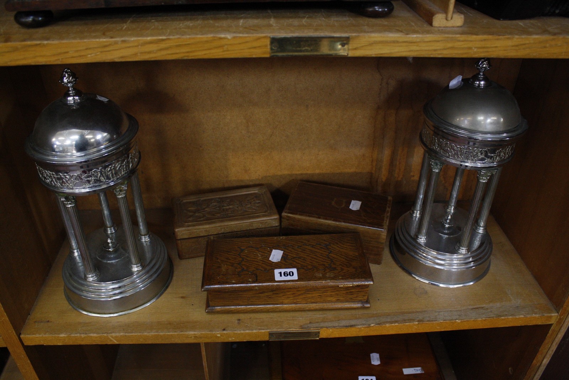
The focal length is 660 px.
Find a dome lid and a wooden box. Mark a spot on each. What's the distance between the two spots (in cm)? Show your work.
Dome lid: at (79, 127), depth ~ 88.5 cm
Wooden box: at (287, 272), depth ~ 104.0 cm
Offset in the image plane ~ 35.3 cm
Depth offset = 104.0 - 88.5 = 15.5 cm
Straight-line distance = sqrt(offset in the image plane**2 + depth offset**2) = sqrt(35.3**2 + 15.5**2) = 38.6 cm
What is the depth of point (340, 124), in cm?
117.5
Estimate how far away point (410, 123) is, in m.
1.18
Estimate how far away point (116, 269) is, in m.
1.05
